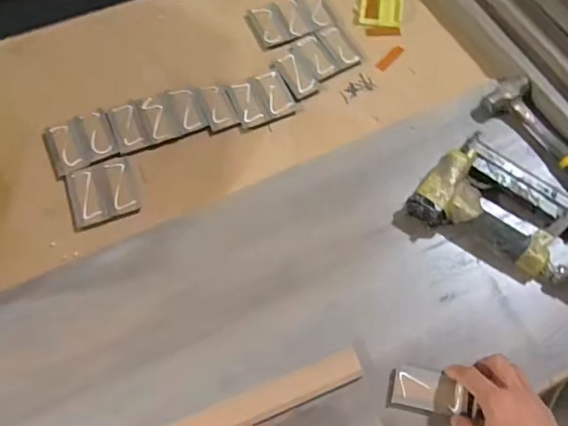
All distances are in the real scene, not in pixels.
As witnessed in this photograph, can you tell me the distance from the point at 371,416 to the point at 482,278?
0.21 metres

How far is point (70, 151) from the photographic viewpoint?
64.2cm

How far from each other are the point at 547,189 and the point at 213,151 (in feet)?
1.44

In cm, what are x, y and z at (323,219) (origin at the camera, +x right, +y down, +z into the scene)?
(4.9, 0.8, 57.9)

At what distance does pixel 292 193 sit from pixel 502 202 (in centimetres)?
27.8

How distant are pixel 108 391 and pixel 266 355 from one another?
17.5 centimetres

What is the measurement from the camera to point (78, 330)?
0.55 metres

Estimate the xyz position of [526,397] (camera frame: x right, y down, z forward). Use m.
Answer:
(0.227, 0.173, 0.427)

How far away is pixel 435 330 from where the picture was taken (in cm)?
54.2

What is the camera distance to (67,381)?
532 mm

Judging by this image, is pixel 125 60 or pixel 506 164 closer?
pixel 506 164

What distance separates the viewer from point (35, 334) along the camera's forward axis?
543 millimetres

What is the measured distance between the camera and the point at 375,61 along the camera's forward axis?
2.302 feet

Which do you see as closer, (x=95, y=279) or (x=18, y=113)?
(x=95, y=279)

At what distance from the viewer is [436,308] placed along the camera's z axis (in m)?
0.55

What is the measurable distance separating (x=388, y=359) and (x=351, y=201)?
19.4 cm

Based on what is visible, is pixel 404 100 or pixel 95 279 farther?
pixel 404 100

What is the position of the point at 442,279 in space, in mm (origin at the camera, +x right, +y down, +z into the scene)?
(195, 82, 566)

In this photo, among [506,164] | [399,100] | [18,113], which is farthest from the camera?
[18,113]

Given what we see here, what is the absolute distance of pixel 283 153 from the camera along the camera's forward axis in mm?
635

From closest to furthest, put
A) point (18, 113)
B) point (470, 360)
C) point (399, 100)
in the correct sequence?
point (470, 360), point (399, 100), point (18, 113)

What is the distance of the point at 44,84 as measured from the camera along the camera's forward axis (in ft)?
2.47

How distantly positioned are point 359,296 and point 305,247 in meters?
0.09
